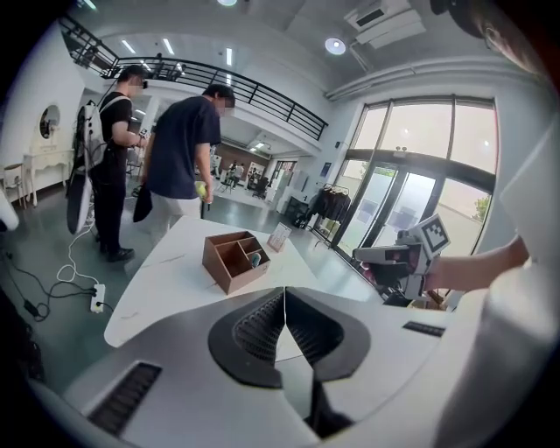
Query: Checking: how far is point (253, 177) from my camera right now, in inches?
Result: Approx. 209.6 inches
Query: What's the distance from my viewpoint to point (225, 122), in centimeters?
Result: Approx. 361.9 centimeters
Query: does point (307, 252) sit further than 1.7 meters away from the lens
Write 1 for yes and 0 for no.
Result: 1
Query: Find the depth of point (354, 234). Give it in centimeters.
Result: Approx. 290.4 centimeters
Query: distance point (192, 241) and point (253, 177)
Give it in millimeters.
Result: Approx. 5265 millimeters
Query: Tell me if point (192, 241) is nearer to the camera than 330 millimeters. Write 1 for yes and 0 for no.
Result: 0
